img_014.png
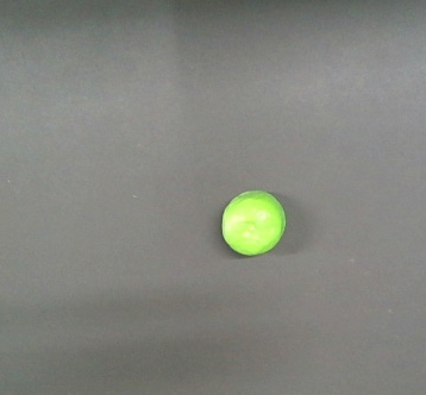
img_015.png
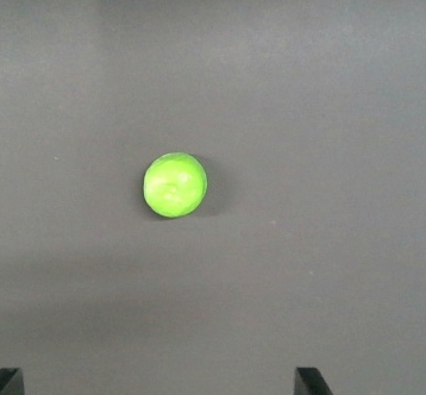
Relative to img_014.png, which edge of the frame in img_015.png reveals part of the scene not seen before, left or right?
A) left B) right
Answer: B)
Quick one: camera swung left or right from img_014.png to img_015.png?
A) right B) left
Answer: A)
